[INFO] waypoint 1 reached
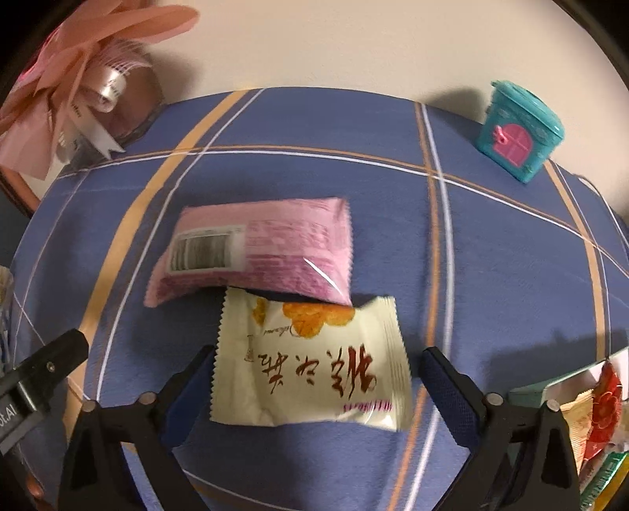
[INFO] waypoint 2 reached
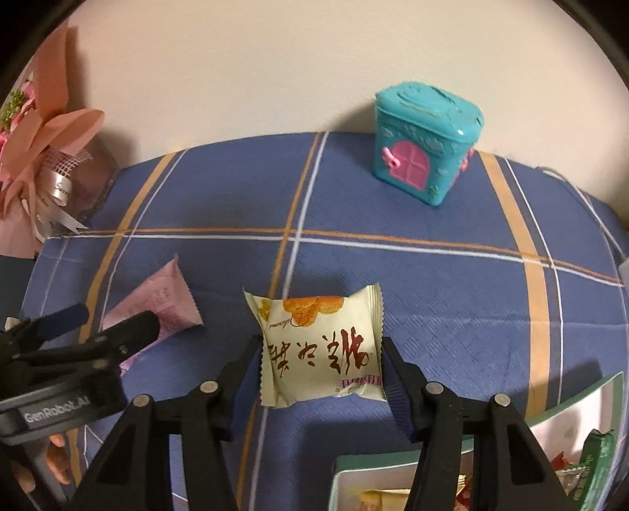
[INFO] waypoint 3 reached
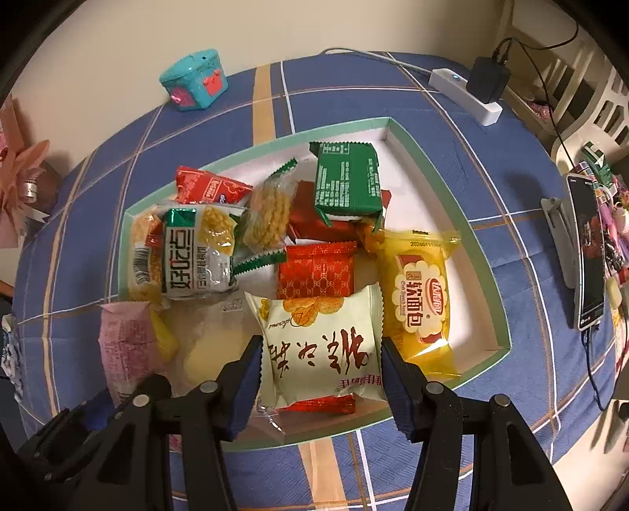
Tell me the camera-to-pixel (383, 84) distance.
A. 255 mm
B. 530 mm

A

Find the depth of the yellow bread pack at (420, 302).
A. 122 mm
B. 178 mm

A

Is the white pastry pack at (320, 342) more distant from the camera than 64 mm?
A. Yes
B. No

A

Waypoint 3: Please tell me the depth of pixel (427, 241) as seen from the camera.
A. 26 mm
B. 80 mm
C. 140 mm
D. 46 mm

C

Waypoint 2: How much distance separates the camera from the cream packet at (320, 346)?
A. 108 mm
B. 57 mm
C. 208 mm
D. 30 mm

A

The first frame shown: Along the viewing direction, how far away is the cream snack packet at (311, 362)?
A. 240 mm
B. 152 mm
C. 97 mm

C

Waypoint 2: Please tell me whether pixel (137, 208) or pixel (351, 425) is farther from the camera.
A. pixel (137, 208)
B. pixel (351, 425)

A

